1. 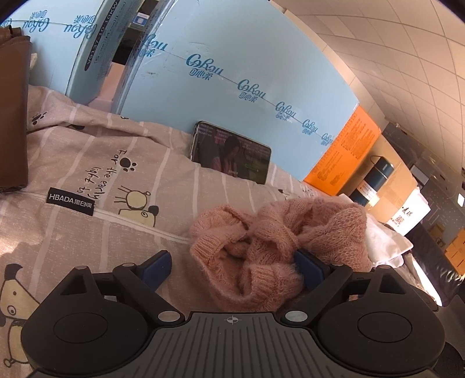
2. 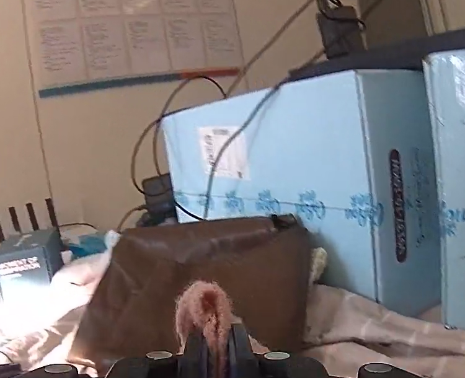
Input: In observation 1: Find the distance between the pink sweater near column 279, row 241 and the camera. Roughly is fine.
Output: About 127 millimeters.
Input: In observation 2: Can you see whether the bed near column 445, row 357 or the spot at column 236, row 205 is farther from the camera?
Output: The spot at column 236, row 205.
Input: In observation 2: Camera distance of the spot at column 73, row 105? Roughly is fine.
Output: About 2090 millimeters.
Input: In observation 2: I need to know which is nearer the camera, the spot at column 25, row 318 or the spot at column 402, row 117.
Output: The spot at column 402, row 117.
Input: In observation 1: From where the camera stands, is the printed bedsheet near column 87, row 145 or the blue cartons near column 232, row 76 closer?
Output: The printed bedsheet.
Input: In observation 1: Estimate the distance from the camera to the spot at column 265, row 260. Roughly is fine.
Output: About 128 millimeters.
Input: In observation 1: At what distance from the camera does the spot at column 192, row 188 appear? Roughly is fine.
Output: About 251 millimeters.
